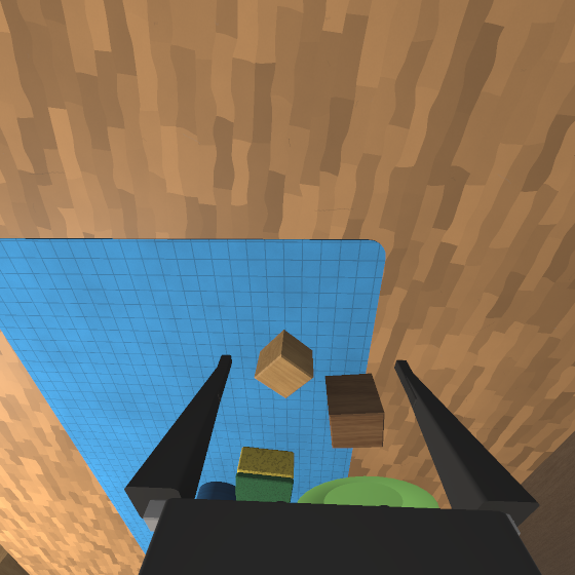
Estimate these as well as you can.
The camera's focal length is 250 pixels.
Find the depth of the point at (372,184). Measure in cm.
17.0cm
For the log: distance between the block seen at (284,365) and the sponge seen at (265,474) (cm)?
17.4cm
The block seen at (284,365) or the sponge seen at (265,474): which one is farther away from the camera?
the sponge
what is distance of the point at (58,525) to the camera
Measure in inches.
17.7in
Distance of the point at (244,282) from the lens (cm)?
20.6cm
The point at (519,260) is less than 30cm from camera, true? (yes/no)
yes
